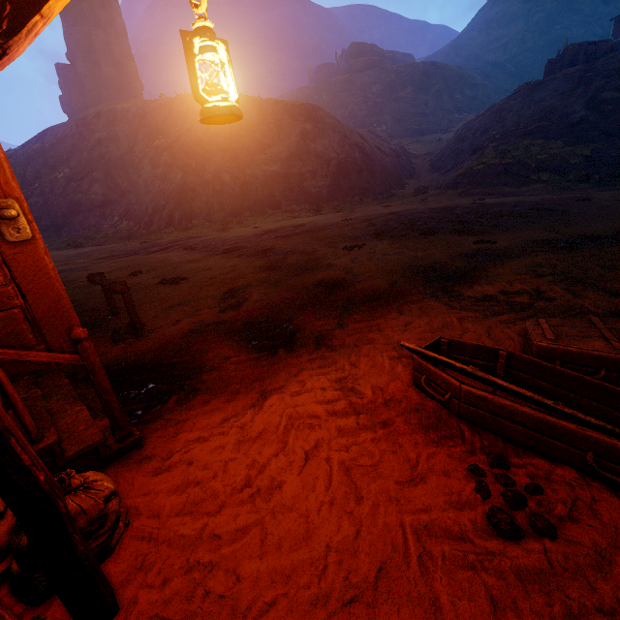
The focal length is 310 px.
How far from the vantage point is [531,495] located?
1.93 metres

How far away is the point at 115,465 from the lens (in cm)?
264

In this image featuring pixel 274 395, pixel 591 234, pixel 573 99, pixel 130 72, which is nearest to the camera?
pixel 274 395

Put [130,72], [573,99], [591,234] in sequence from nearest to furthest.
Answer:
[591,234] < [573,99] < [130,72]

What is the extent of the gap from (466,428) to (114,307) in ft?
22.1

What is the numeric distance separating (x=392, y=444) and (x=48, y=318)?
9.15 feet

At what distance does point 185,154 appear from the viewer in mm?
28812

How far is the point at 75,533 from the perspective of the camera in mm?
1461

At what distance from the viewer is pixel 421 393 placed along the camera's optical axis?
2.97m

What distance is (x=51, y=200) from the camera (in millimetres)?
30969

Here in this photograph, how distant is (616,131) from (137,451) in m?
29.2

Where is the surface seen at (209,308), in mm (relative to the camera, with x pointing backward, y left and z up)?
(-6145, 1987, 29)

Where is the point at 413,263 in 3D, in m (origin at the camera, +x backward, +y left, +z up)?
(-7.05, -2.35, 1.07)

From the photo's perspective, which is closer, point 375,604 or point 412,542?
point 375,604

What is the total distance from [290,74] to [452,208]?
81.9 m

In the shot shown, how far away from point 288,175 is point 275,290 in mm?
23633

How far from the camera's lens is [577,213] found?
1015 cm

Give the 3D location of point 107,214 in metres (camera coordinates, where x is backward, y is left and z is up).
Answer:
(-29.67, 19.43, 9.13)

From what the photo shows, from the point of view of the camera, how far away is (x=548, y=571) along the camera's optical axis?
5.16 feet

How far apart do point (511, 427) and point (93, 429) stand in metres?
3.33

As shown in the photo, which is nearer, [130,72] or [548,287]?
[548,287]

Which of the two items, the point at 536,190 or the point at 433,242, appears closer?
the point at 433,242

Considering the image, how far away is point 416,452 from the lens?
92.0 inches
